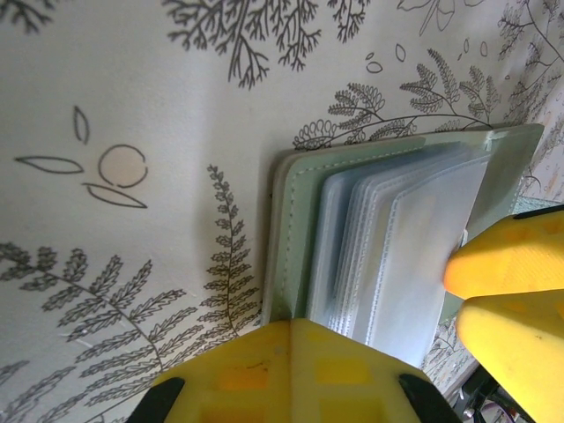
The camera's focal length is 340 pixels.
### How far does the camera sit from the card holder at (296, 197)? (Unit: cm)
approximately 7.7 cm

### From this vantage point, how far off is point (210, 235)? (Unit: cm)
approximately 7.1 cm

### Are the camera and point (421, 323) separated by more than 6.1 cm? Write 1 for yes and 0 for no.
1

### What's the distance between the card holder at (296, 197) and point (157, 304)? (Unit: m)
approximately 0.037 m

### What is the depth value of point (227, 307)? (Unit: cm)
approximately 8.2 cm

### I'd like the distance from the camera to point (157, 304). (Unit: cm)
approximately 6.9 cm

